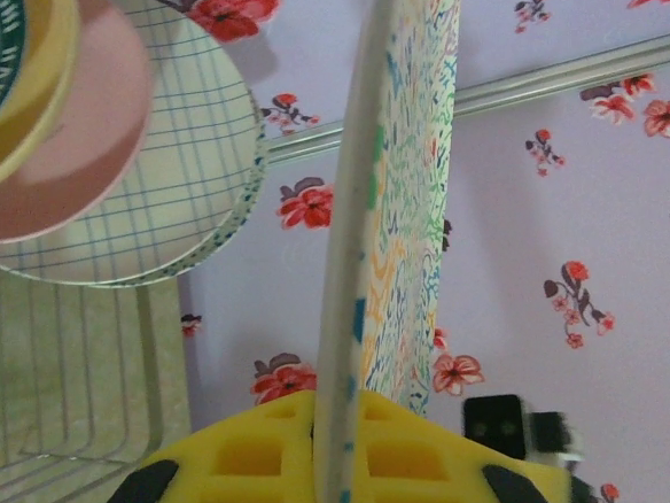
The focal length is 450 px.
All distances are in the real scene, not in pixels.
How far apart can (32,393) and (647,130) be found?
80.0 centimetres

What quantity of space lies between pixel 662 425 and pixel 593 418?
0.255ft

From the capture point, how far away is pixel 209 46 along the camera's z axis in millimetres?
389

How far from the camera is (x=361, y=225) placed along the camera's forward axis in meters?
0.063

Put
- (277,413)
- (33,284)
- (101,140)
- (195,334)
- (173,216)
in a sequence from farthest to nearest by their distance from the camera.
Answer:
1. (195,334)
2. (33,284)
3. (173,216)
4. (101,140)
5. (277,413)

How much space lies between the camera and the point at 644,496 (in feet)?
1.860

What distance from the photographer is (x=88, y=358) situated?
0.469 meters

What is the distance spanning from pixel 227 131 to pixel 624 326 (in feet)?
1.834

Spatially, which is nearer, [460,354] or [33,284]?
[33,284]

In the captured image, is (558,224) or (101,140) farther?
(558,224)

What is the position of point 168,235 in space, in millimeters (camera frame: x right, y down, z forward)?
(-132, -12, 352)

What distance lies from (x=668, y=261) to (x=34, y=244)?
2.356 ft

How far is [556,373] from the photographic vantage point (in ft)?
1.993

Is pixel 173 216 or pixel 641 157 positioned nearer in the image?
pixel 173 216

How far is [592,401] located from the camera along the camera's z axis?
1.948 ft

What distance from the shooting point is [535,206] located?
2.116 feet

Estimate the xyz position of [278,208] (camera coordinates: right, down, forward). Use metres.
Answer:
(-0.091, -0.069, 0.721)

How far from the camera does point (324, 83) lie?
591 millimetres

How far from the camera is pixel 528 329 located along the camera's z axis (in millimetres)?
623

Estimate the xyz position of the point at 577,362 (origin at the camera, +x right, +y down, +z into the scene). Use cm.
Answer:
(32.2, 14.7, 60.4)

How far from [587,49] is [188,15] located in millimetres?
529

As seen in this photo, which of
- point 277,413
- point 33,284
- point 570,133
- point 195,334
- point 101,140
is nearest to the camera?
point 277,413

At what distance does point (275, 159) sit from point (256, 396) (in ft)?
1.216
